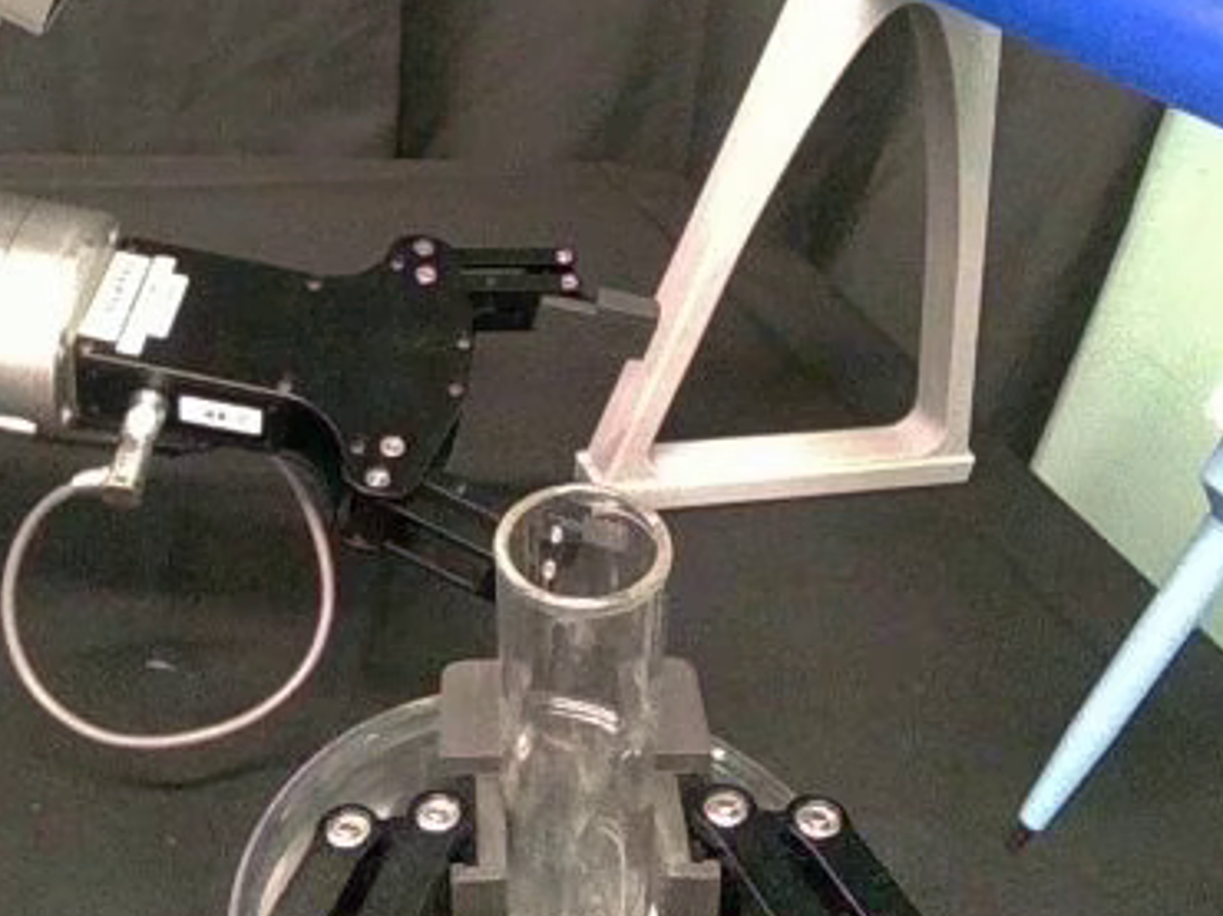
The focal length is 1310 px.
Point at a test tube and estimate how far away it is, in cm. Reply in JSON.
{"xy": [580, 553], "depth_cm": 13.9}
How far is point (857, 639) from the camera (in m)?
0.448
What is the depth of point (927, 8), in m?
0.427
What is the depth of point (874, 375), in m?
0.625
